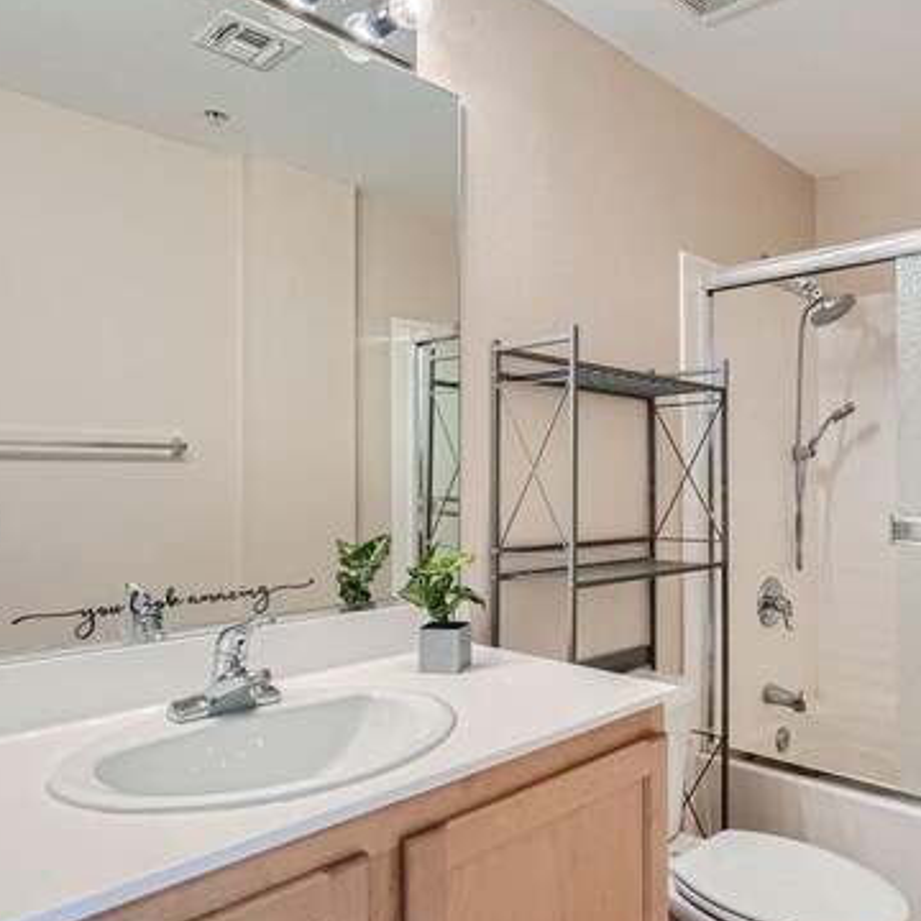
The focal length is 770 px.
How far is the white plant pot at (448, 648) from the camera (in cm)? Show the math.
Edge pixels: (417, 648), (472, 648)
Real size ~ 10.1 cm
Apparent size = 472 - 417 = 55 px
Depth = focal length * real size / apparent size = 770 * 10.1 / 55 = 141.4 cm
